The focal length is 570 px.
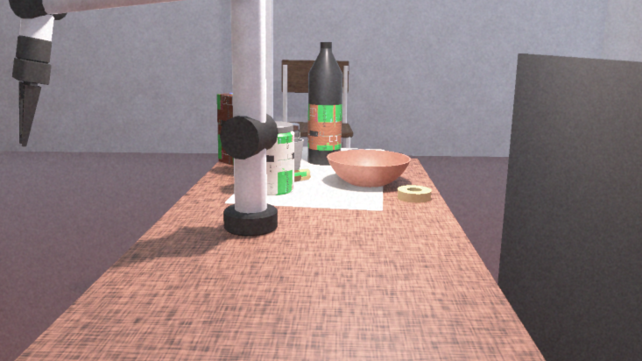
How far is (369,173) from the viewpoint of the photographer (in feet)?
3.943

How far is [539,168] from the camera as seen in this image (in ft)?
4.382

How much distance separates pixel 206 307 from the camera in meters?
0.691

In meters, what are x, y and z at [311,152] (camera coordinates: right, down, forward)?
(-0.025, -0.072, 1.471)

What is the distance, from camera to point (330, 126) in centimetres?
144.1

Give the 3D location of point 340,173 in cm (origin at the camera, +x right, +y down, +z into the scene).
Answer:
(4.2, -1.5, 124.3)

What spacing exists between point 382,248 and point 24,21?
2.536 feet

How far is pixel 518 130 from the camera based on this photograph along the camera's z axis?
1.498 meters

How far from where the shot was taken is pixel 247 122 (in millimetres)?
894

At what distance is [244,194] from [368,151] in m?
0.503

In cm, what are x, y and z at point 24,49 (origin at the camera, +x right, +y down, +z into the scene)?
(-54.6, -24.2, 104.9)

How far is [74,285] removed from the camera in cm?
229.4

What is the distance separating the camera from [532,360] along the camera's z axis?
584 mm

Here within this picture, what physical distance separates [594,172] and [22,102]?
1.092 m

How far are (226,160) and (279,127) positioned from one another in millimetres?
372

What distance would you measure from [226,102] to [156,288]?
0.771 m

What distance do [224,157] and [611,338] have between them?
96.1 centimetres

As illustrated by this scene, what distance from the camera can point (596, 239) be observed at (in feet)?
3.382
